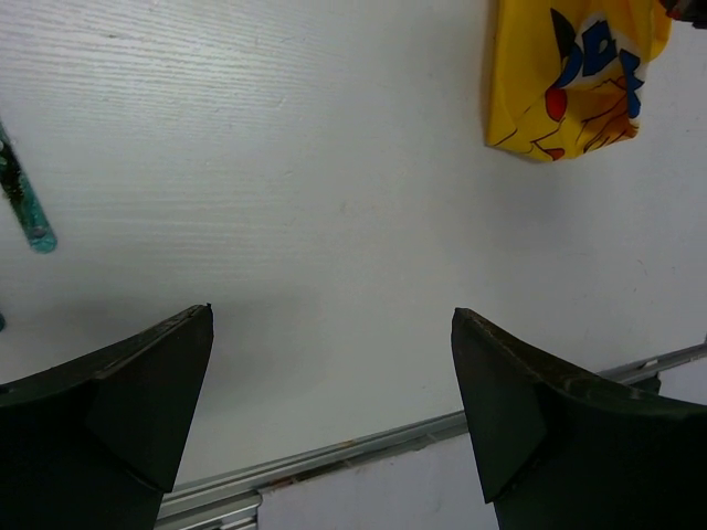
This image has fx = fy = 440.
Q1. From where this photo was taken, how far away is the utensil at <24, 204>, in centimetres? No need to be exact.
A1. 23

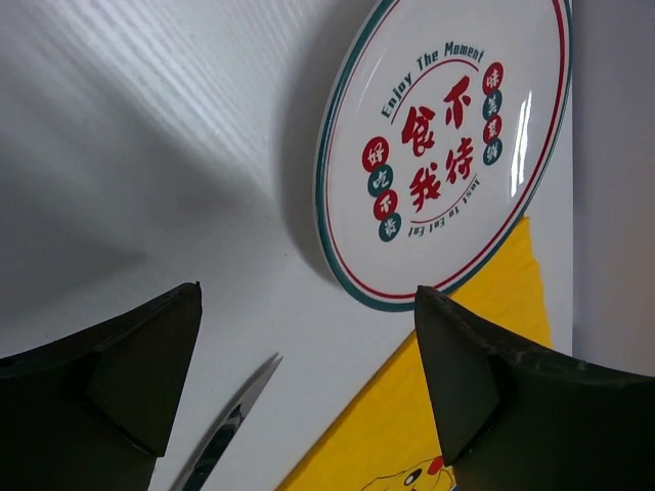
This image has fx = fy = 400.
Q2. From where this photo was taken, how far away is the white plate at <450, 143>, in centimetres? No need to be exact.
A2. 24

